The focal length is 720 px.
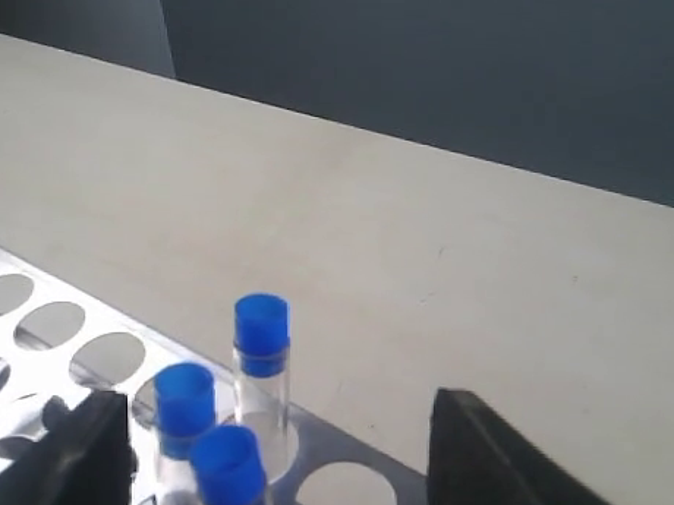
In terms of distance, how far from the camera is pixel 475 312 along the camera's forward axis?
0.334m

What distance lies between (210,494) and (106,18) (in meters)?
1.170

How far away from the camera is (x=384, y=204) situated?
1.352 feet

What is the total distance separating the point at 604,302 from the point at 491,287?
49mm

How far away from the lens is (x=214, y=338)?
0.323 m

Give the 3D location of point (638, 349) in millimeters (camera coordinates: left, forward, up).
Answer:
(-124, 313, -40)

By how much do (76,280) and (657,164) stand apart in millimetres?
571

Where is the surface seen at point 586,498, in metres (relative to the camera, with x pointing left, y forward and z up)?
(-0.029, 0.087, -0.029)

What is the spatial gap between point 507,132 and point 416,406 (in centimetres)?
56.0

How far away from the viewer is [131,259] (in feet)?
1.229

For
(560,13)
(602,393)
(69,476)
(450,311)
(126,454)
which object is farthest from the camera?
(560,13)

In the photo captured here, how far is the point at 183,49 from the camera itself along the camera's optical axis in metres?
1.053

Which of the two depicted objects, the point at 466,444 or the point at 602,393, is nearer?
the point at 466,444

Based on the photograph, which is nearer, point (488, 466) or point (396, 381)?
point (488, 466)

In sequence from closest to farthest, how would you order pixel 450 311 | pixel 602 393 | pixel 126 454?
pixel 126 454, pixel 602 393, pixel 450 311

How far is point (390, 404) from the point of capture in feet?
0.950

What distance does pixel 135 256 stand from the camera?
0.376 metres

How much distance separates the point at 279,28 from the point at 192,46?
185mm

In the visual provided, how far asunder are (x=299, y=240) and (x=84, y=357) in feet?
0.648

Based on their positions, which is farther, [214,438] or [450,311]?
[450,311]

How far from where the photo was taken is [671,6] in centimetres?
63.9

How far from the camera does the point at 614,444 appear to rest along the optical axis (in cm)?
27.3

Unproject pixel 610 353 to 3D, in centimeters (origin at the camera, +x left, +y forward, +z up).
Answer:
(-11.3, 31.1, -4.2)
